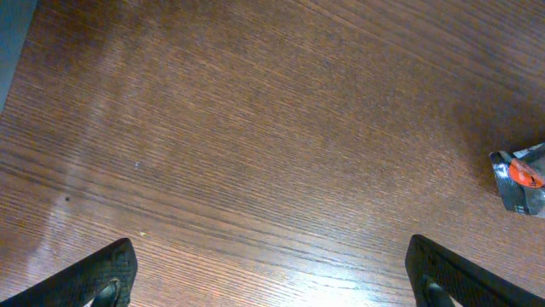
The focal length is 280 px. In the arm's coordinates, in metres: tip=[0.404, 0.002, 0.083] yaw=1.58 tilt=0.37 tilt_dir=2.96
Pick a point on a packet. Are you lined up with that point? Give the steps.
Packet: pixel (519, 167)
Spot straight below the gripper: (262, 191)
Offset right in the image ≈ 0.170 m
Offset up in the image ≈ 0.018 m
Image right, in the arm's axes = (cos(yaw), sin(yaw)) = (cos(1.58), sin(1.58)) = (-0.009, 1.000)
Image up, in the arm's axes = (-sin(yaw), cos(yaw)) = (-1.000, -0.009)
Move = offset right × image right + offset up × image up = 0.170 × (-0.009, 1.000) + 0.018 × (-1.000, -0.009) = (-0.020, 0.170) m
Target = tip + move = (0.404, 0.002) + (-0.020, 0.170) = (0.384, 0.172) m
Distance to move = √((-0.020)² + 0.170²) = 0.171 m
Lined up (within 0.02 m)? 0.171 ≥ 0.02, so no
